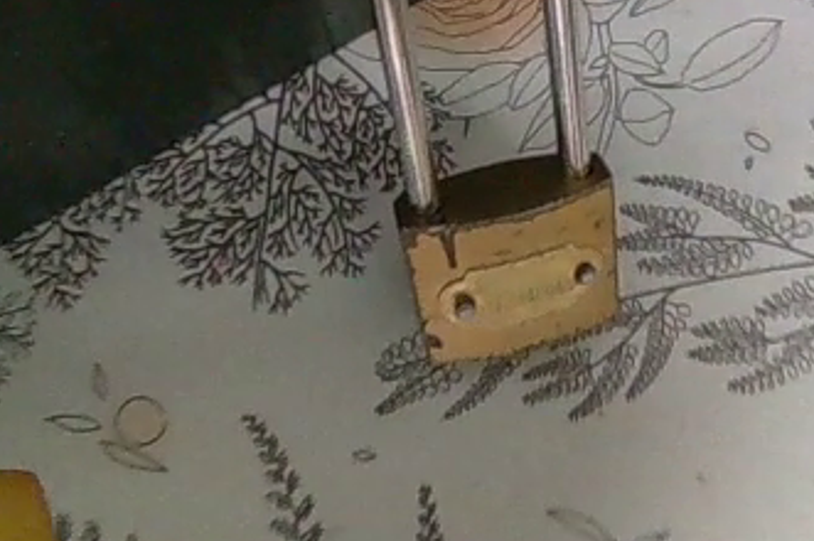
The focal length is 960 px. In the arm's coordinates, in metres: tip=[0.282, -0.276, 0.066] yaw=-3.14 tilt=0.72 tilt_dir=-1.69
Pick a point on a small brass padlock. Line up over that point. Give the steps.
Small brass padlock: at (512, 259)
Spot straight below the gripper: (455, 481)
Offset right in the picture ~ 0.006 m
Offset up in the picture ~ 0.030 m
Picture right, in the arm's axes = (cos(yaw), sin(yaw)) = (cos(-3.14), sin(-3.14)) = (-1.000, -0.002)
Picture up, in the arm's axes = (-sin(yaw), cos(yaw)) = (0.002, -1.000)
Move = offset right * picture right + offset up * picture up = 0.006 * (-1.000, -0.002) + 0.030 * (0.002, -1.000) = (-0.006, -0.030) m
New position = tip + move = (0.282, -0.276) + (-0.006, -0.030) = (0.276, -0.306) m
Distance to move = sqrt((-0.006)**2 + (-0.030)**2) = 0.031 m
Lined up to begin with (within 0.02 m)? 0.031 >= 0.02, so no
